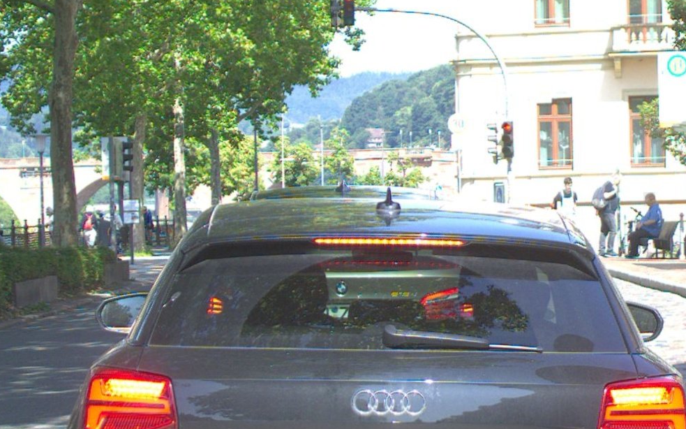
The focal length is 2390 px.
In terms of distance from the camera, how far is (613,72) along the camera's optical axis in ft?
229

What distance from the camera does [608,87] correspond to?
2743 inches

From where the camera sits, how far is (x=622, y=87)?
69.6 meters

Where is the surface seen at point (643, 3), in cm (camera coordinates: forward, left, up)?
(6954, -874, 609)

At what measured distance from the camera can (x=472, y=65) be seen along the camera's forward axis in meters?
69.9

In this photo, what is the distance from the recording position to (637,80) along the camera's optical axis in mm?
69524

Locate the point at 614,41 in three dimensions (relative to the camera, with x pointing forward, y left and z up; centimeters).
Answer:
(6966, -792, 500)

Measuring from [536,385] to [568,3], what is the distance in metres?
64.6

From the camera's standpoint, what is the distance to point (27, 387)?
19679 millimetres

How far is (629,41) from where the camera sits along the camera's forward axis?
2740 inches

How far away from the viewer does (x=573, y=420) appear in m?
5.97

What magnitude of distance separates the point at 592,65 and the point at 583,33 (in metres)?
0.95

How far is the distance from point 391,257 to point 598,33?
6401 centimetres

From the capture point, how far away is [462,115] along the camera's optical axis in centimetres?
6999

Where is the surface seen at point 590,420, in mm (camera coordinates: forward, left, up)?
(5964, -619, -511)
